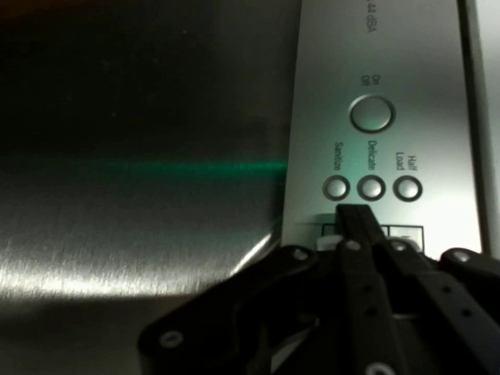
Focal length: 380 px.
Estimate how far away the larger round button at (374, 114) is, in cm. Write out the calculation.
True size ≈ 2.2 cm
Endpoints: (351, 118), (393, 111)
Apparent size = √((393 − 351)² + (118 − 111)²) = 43 px
Depth = focal length × true size ÷ apparent size = 380 × 2.2 ÷ 43 = 19.4 cm
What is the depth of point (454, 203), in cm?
17.7
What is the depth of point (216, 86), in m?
0.241
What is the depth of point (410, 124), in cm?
19.4
